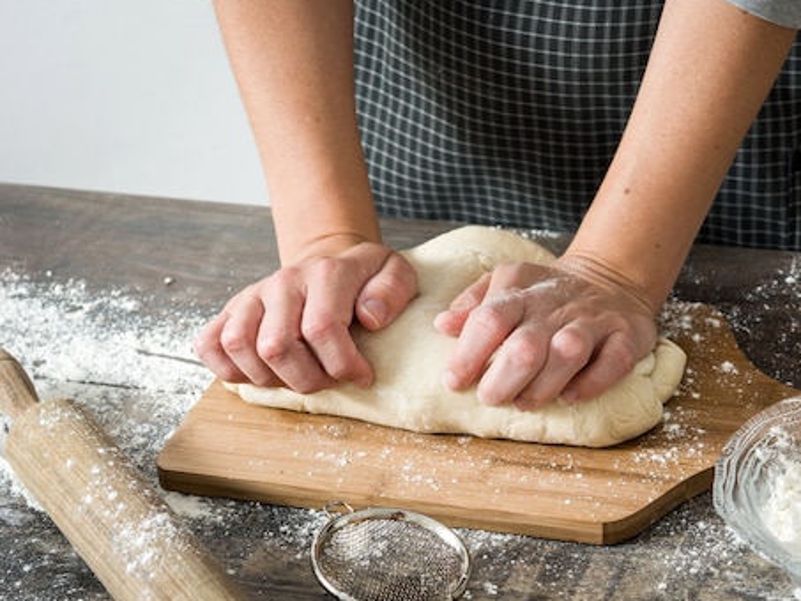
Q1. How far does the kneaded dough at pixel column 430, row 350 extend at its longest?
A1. I'd say 25.7 cm.

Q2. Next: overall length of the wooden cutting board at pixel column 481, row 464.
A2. Somewhere around 35.2 cm.

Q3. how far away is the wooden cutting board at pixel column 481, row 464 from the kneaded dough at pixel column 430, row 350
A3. Around 8.4 cm.

